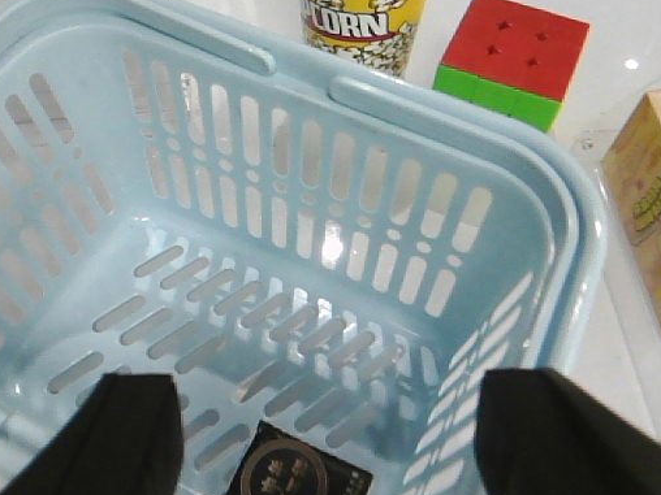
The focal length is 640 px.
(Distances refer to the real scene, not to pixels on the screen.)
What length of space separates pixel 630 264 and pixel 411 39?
0.240m

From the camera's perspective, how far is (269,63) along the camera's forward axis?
0.313 meters

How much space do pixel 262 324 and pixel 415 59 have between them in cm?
29.4

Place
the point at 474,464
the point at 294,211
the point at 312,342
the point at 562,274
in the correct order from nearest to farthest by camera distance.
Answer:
the point at 474,464 → the point at 562,274 → the point at 294,211 → the point at 312,342

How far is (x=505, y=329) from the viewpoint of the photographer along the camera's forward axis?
302 mm

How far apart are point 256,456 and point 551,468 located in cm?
30.0

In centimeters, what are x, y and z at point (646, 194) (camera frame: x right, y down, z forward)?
(22.1, -3.7, 45.9)

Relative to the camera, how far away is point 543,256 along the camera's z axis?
11.14 inches

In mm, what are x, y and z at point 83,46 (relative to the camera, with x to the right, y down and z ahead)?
(-132, -108, 341)

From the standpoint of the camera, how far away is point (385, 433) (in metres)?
0.405

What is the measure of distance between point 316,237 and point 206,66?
0.128 meters

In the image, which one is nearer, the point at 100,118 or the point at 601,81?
the point at 100,118

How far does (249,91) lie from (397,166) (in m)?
0.085

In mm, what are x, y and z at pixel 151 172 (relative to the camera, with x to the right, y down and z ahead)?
(-123, -52, 439)

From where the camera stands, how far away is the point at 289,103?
0.325m

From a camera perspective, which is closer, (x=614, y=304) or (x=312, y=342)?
(x=312, y=342)

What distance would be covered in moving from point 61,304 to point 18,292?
42mm

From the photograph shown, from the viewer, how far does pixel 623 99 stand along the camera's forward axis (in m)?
0.560

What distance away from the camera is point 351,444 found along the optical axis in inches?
15.76

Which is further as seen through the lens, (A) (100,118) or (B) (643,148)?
(B) (643,148)

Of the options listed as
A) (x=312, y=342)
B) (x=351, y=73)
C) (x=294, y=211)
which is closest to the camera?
(x=351, y=73)

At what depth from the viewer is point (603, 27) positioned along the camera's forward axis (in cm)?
61.4

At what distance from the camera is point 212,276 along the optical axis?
1.497ft
